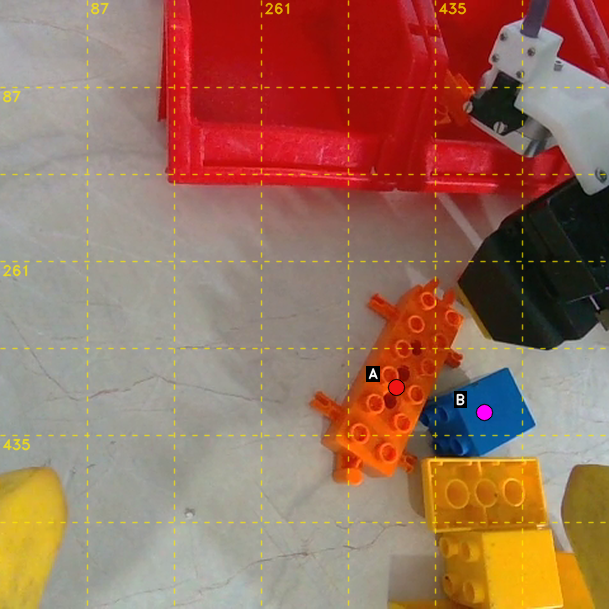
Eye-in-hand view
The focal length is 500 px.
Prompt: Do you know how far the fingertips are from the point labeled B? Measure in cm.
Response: ~16.6 cm

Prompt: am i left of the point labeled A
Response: yes

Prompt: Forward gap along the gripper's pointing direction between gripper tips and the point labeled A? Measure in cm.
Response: ~13.1 cm

